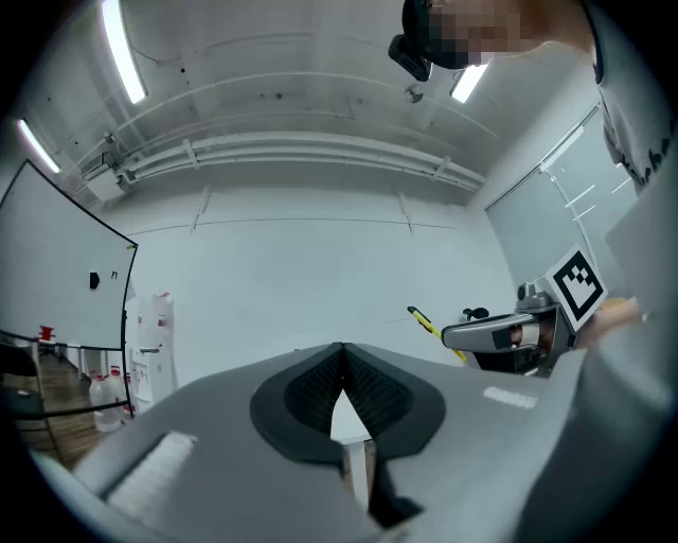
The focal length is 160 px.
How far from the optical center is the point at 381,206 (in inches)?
71.14

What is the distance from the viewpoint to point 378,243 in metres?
1.617

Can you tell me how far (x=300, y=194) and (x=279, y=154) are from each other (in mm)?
484

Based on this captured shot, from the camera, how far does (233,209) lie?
4.825 feet

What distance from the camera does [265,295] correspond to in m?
1.260

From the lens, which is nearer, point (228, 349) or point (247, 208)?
point (228, 349)

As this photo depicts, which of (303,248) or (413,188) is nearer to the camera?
(303,248)

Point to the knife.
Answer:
(427, 322)

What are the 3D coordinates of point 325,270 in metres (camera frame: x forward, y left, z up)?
(1.422, 0.129, -0.011)

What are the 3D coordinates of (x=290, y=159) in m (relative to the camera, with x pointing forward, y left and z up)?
(1.399, 0.500, 1.119)

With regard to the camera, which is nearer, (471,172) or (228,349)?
(228,349)

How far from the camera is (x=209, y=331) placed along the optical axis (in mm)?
1068

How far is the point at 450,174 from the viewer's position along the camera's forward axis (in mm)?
1709

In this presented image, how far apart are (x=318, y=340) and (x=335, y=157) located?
1.781 m

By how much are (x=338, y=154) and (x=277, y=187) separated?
0.782m

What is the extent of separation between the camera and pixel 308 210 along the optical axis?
1.611 meters

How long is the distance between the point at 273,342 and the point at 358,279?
897mm

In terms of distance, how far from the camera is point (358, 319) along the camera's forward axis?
4.353 feet
